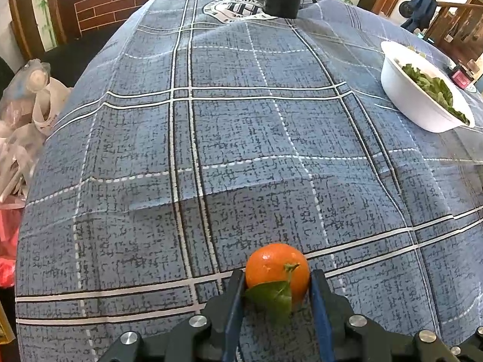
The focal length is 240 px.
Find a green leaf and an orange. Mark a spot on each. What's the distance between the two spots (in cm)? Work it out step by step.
Green leaf: at (272, 297), depth ≈ 10.0 cm
Orange: at (274, 261), depth ≈ 10.9 cm
Gap in the image plane ≈ 1.5 cm
Depth gap = 10.9 − 10.0 = 0.9 cm
Straight-line distance = √(gap in the image plane² + depth gap²) = √(1.5² + 0.9²) = 1.7 cm
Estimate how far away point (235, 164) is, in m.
0.152
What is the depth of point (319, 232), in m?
0.148
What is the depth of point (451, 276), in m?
0.158
